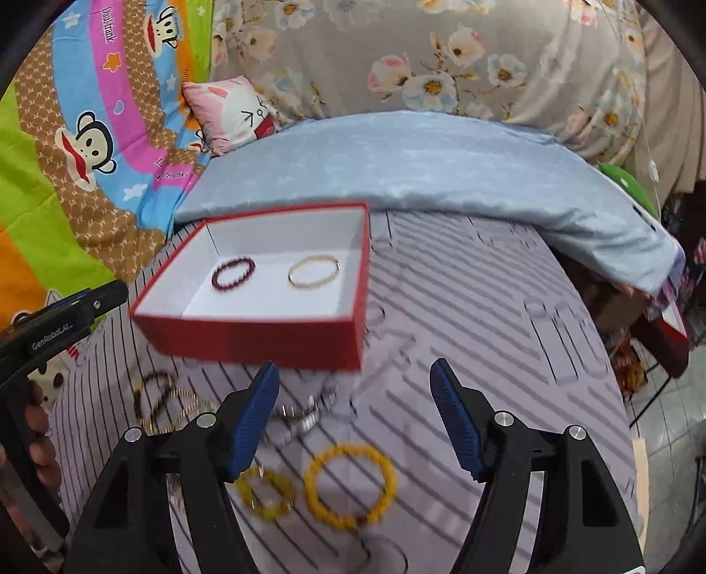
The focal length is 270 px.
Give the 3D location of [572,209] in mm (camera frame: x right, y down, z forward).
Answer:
(379, -153, 347)

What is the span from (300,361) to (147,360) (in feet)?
0.64

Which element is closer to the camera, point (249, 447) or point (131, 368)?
point (249, 447)

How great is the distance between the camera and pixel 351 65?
79.1 centimetres

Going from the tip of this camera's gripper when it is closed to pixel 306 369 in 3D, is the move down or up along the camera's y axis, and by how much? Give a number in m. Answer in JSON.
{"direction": "down", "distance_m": 0.024}

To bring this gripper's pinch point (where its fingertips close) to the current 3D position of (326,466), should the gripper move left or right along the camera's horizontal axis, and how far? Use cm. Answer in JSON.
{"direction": "left", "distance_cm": 2.1}

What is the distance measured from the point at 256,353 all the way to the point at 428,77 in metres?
1.14

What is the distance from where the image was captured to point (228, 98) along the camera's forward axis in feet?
2.41

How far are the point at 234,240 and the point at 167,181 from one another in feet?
1.30

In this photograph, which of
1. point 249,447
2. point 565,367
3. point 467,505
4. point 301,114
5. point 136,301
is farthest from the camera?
point 301,114

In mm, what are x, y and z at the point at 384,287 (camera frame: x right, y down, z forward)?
(33, -11, 293)

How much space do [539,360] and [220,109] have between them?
110.9cm

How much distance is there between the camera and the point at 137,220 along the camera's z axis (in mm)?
428

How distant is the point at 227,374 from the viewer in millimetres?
227

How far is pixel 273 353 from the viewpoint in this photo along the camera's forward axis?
21.0 cm

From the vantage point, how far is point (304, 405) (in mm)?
204

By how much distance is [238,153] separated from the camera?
0.75 meters

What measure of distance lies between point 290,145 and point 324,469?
0.84 metres

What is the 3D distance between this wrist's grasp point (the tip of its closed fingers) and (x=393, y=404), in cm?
8.7

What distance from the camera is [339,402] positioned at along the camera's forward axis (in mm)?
204

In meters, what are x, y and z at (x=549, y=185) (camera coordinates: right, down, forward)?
(0.420, -0.241, 0.444)

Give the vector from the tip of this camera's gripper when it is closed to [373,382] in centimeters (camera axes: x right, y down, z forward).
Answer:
(1.4, 3.2, 8.4)

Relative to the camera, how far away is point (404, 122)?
858 mm

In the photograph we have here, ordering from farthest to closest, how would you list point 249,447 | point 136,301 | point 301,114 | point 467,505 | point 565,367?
point 301,114
point 136,301
point 565,367
point 467,505
point 249,447

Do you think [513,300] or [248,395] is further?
[513,300]

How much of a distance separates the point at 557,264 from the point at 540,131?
0.93 m

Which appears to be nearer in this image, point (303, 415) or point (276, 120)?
point (303, 415)
